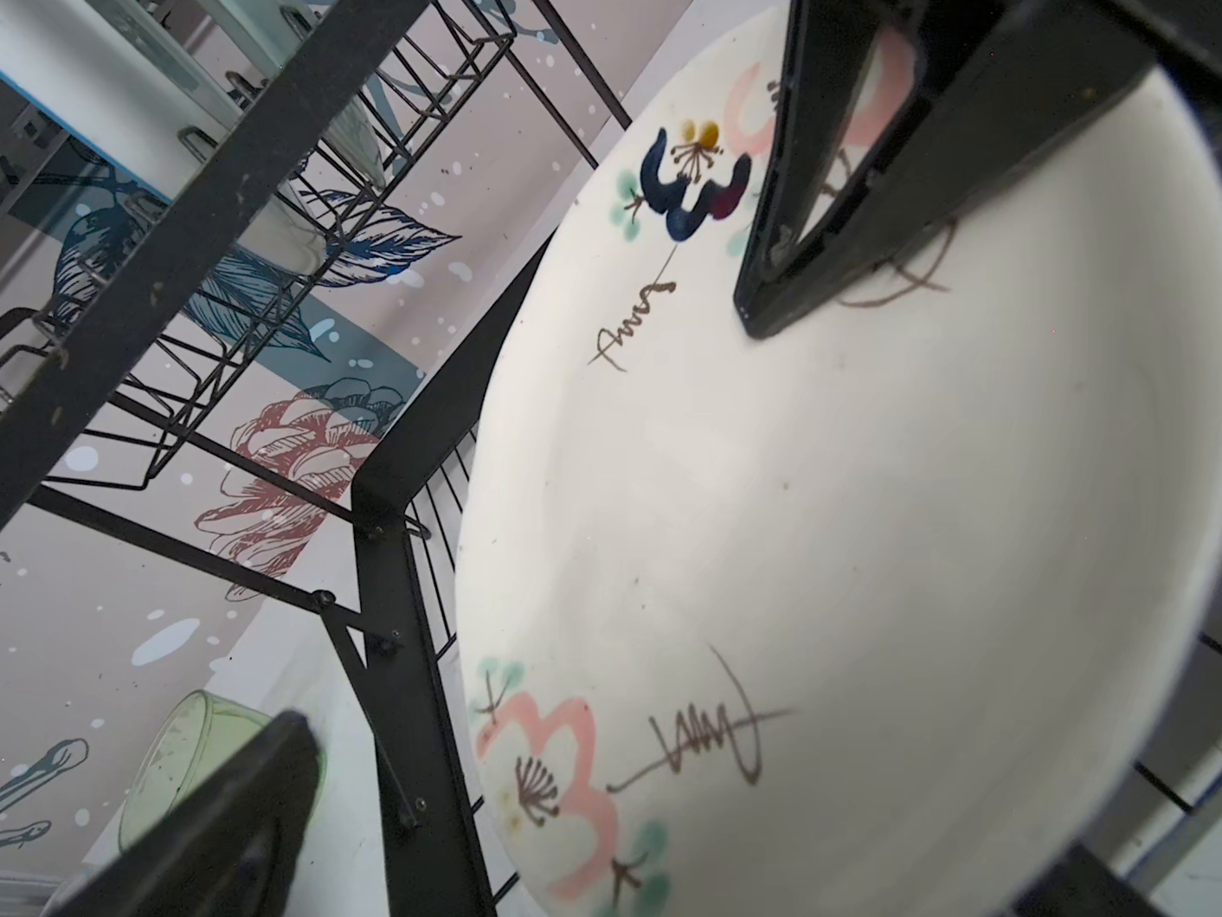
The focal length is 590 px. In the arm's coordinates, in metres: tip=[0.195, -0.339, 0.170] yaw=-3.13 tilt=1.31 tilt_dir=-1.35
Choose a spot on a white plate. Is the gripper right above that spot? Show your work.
White plate: at (838, 558)
Spot straight below the gripper: (675, 773)
Gap right in the picture ≈ 0.041 m
Gap up in the picture ≈ 0.023 m
Picture right, in the arm's axes = (cos(yaw), sin(yaw)) = (cos(-3.13), sin(-3.13)) = (-1.000, -0.012)
Picture up, in the arm's axes = (-sin(yaw), cos(yaw)) = (0.012, -1.000)
Move = gap right × picture right + gap up × picture up = 0.041 × (-1.000, -0.012) + 0.023 × (0.012, -1.000) = (-0.041, -0.023) m
New position = tip + move = (0.195, -0.339) + (-0.041, -0.023) = (0.154, -0.362) m
Distance to move = √((-0.041)² + (-0.023)²) = 0.047 m
Lined up (within 0.02 m)? 0.047 ≥ 0.02, so no
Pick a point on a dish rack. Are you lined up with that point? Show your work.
Dish rack: at (452, 898)
Spot straight below the gripper: (675, 773)
Gap right in the picture ≈ -0.164 m
Gap up in the picture ≈ 0.001 m
Picture right, in the arm's axes = (cos(yaw), sin(yaw)) = (cos(-3.13), sin(-3.13)) = (-1.000, -0.012)
Picture up, in the arm's axes = (-sin(yaw), cos(yaw)) = (0.012, -1.000)
Move = gap right × picture right + gap up × picture up = -0.164 × (-1.000, -0.012) + 0.001 × (0.012, -1.000) = (0.164, 0.001) m
New position = tip + move = (0.195, -0.339) + (0.164, 0.001) = (0.359, -0.338) m
Distance to move = √(0.164² + 0.001²) = 0.164 m
Lined up (within 0.02 m)? 0.164 ≥ 0.02, so no
